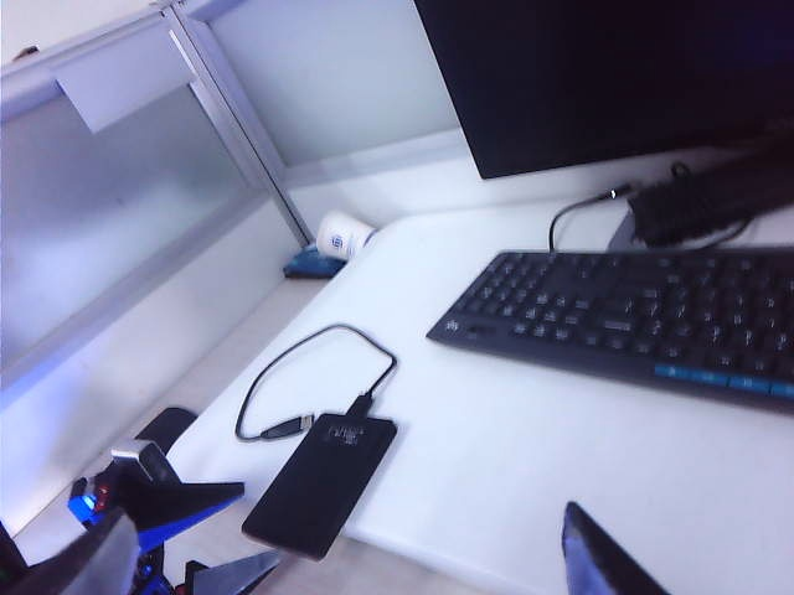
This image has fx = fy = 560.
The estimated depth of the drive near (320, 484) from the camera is 43.0 cm.
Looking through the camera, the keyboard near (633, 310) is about 42.6 cm away.
